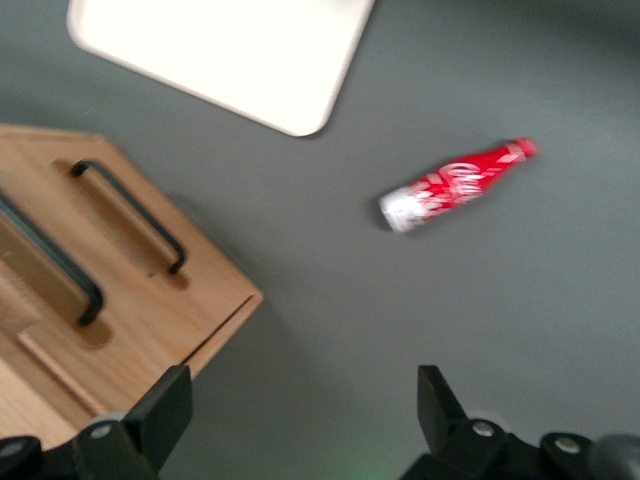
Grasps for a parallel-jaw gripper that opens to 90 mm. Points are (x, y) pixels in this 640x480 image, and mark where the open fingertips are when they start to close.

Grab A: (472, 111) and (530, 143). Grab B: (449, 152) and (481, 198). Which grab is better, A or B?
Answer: B

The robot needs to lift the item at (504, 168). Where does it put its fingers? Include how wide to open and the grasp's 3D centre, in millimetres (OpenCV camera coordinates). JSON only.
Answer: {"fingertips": [[443, 156], [467, 205]], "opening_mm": 72, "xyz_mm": [169, -77, 498]}

